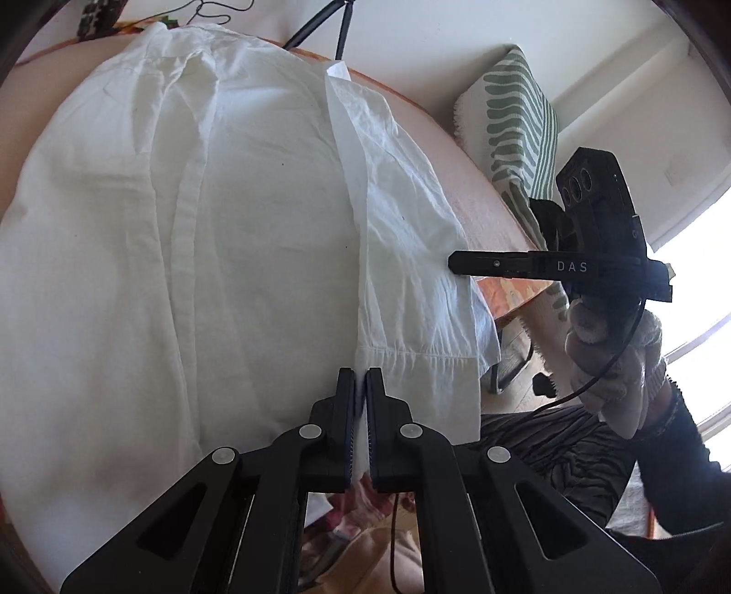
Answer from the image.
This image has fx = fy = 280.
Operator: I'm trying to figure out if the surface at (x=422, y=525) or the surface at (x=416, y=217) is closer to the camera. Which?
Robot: surface at (x=422, y=525)
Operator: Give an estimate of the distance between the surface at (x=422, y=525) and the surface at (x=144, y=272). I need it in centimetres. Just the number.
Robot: 12.0
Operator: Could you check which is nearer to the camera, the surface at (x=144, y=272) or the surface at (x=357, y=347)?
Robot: surface at (x=144, y=272)
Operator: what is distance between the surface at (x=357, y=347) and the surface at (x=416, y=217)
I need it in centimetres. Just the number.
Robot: 12.6
